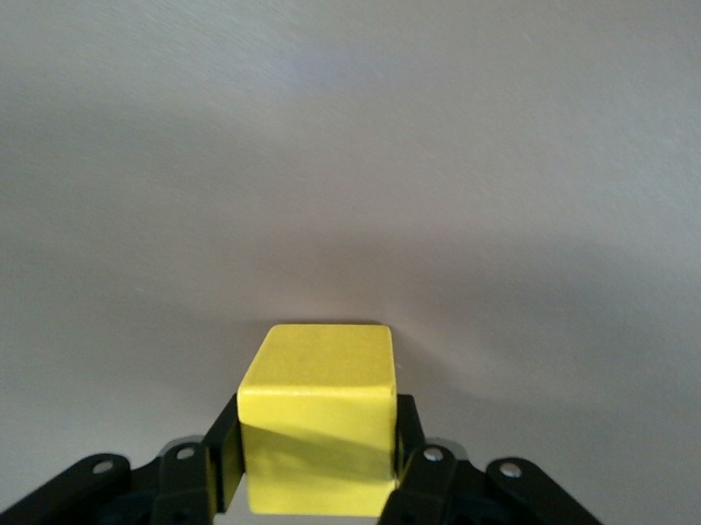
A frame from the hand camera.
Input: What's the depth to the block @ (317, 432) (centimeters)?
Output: Around 13.3cm.
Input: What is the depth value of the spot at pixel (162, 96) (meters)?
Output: It's 0.157m away.
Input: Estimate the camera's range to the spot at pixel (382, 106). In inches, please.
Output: I'd estimate 6.0in.
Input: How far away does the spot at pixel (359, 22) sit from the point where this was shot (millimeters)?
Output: Approximately 146mm.
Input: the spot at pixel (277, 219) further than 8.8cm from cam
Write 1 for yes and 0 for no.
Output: 1
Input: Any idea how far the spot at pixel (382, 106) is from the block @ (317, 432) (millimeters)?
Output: Around 114mm.
